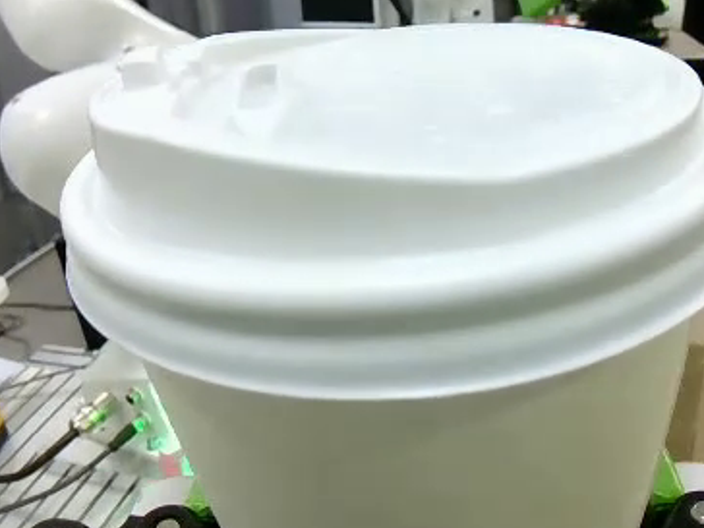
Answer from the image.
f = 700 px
<question>Tell me if pixel (51, 260) is beyond 600 cm from the camera.</question>
<answer>No.</answer>
<question>Is pixel (147, 470) nearer to the point the photo was taken from than pixel (557, 354)?</question>
<answer>No.</answer>
<question>Pixel (105, 426) or pixel (277, 492): which one is farther away from the camera?</question>
<answer>pixel (105, 426)</answer>
<question>How far is pixel (296, 196) from where the picture was taken in cm? Just the number.</question>
<answer>6.4</answer>
<question>i need the depth for pixel (536, 267)
[cm] Just the number.</question>
<answer>6.0</answer>
<question>Distance of pixel (277, 492) relative to pixel (51, 260) in cm? Just the number.</question>
<answer>371.0</answer>
